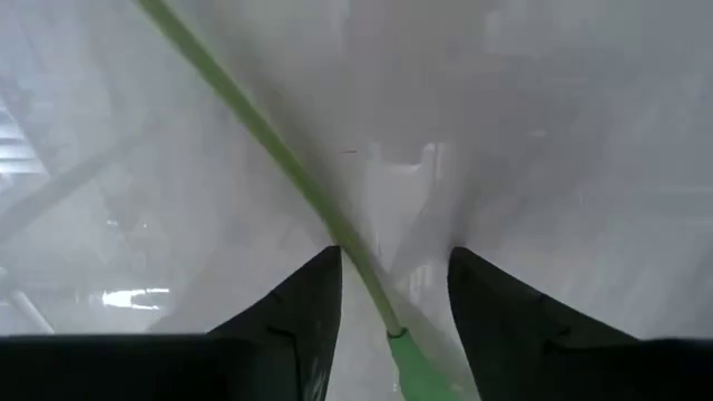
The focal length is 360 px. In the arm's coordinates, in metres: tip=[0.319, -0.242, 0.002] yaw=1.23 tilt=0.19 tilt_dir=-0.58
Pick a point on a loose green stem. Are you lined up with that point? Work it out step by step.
Loose green stem: pixel (267, 139)
Spot straight below the gripper: (395, 256)
Offset right in the picture: about -0.035 m
Offset up in the picture: about 0.039 m
Picture right, in the arm's axes = (cos(yaw), sin(yaw)) = (cos(1.23), sin(1.23)) = (0.334, 0.942)
Picture up, in the arm's axes = (-sin(yaw), cos(yaw)) = (-0.942, 0.334)
Move = offset right * picture right + offset up * picture up = -0.035 * (0.334, 0.942) + 0.039 * (-0.942, 0.334) = (-0.048, -0.020) m
New position = tip + move = (0.319, -0.242) + (-0.048, -0.020) = (0.271, -0.262) m
Distance to move = sqrt((-0.048)^2 + (-0.020)^2) = 0.052 m
Lined up (within 0.02 m)? 0.052 >= 0.02, so no
